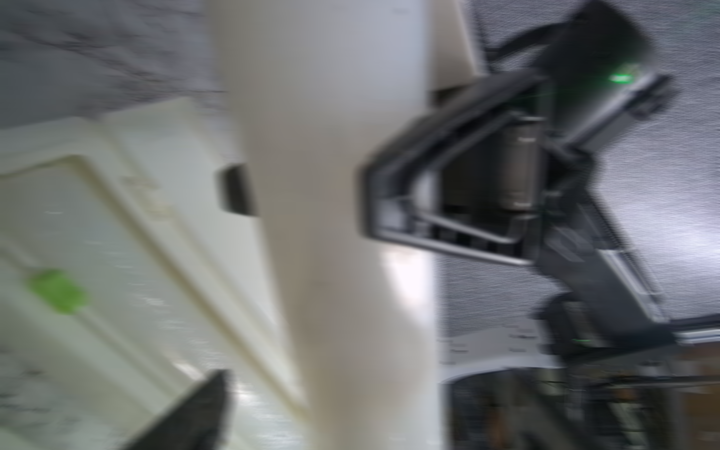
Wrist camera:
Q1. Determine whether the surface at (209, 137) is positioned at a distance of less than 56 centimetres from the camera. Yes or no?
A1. yes

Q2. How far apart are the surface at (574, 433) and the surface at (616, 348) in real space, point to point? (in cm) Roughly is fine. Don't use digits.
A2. thirty centimetres

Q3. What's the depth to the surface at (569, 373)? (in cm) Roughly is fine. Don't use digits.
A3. thirty-one centimetres

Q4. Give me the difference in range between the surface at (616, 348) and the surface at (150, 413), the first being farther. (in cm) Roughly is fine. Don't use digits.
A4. eleven centimetres

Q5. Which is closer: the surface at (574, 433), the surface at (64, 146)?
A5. the surface at (574, 433)

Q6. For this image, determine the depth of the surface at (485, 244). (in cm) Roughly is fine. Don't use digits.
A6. nine centimetres

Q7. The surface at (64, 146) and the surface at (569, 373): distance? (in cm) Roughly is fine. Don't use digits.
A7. forty-nine centimetres

